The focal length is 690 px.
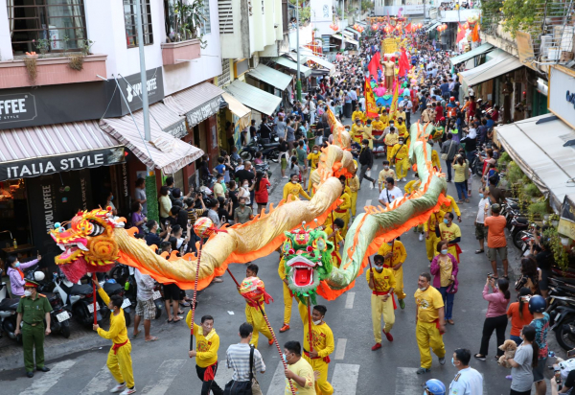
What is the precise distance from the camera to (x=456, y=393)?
23.8 feet

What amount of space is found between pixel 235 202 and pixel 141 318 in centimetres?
506

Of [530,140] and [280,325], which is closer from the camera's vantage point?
[280,325]

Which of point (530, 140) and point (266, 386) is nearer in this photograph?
point (266, 386)

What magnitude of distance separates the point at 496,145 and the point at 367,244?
12.3m

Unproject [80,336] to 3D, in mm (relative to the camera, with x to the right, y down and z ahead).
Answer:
(-3436, 2309, 11461)

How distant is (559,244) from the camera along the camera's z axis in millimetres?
10883

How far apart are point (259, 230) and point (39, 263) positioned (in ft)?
17.5

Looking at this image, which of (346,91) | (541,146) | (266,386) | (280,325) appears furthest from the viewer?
(346,91)

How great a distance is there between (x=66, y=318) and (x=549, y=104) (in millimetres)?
12413

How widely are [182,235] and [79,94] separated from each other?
135 inches

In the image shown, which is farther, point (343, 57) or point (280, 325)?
point (343, 57)

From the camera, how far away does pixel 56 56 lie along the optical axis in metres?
13.3

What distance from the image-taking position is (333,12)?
71.9m

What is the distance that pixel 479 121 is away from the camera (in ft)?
83.7

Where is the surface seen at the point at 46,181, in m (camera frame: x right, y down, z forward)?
(-4.83, -0.32, 13.86)

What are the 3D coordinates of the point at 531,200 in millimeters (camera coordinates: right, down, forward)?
(4681, 64, 13281)

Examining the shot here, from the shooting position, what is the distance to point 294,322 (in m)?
11.8

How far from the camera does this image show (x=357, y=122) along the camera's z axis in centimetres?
2456

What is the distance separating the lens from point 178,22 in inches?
748

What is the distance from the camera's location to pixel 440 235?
12.9m

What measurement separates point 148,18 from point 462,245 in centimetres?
923

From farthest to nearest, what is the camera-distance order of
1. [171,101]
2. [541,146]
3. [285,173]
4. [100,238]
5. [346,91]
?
[346,91]
[285,173]
[171,101]
[541,146]
[100,238]
